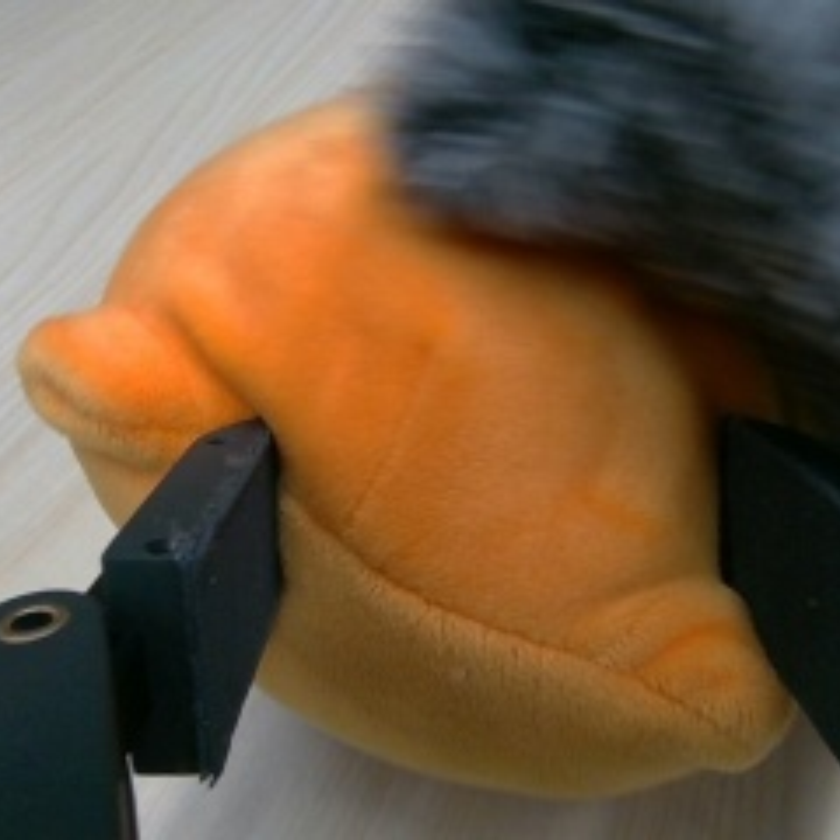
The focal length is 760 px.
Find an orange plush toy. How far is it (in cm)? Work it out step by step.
Pixel: (512, 642)
Edges: (117, 271), (782, 693)
Size in the image = sqrt((782 - 117)**2 + (693 - 271)**2) = 788 px
Actual size ~ 9.5 cm
Depth = focal length * actual size / size in the image = 760 * 9.5 / 788 = 9.2 cm
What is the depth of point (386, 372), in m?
0.09
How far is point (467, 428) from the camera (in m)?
0.08
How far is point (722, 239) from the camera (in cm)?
8.1
